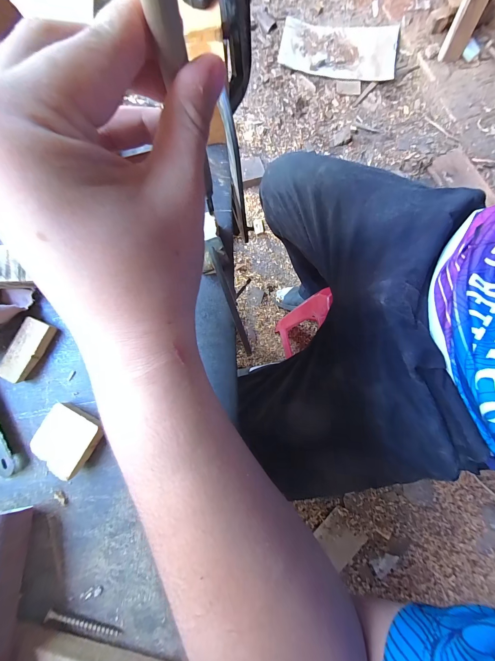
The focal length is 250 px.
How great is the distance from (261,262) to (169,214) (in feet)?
3.11

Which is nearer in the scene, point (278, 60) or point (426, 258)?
point (426, 258)

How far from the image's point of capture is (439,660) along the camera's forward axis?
120 mm

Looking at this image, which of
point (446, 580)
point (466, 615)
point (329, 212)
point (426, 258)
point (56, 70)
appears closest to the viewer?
point (56, 70)

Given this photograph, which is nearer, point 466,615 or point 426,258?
point 466,615

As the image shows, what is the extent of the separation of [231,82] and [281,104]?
1.16m

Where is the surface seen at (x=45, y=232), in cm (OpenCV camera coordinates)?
(-6.1, -3.0, 7.7)

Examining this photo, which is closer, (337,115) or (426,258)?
(426,258)

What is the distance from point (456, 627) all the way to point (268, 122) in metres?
1.48

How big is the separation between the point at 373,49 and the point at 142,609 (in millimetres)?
1968

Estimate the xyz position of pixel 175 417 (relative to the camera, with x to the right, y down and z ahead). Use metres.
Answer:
(-0.028, 0.034, 0.099)

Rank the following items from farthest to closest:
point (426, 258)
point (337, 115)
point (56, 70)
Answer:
point (337, 115) → point (426, 258) → point (56, 70)

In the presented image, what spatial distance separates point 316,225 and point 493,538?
0.97 meters

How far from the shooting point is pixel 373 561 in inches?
28.53

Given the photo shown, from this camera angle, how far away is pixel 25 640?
0.15 meters

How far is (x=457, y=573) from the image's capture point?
68.3cm

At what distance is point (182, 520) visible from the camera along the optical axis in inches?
3.89

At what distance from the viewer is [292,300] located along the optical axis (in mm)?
897

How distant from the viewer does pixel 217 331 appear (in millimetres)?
195

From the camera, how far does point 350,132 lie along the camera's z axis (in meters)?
1.10

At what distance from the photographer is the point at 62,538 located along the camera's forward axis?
0.17 meters

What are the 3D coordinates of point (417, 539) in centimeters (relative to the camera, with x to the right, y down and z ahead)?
(48.4, 59.3, 72.2)

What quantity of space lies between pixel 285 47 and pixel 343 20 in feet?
1.17
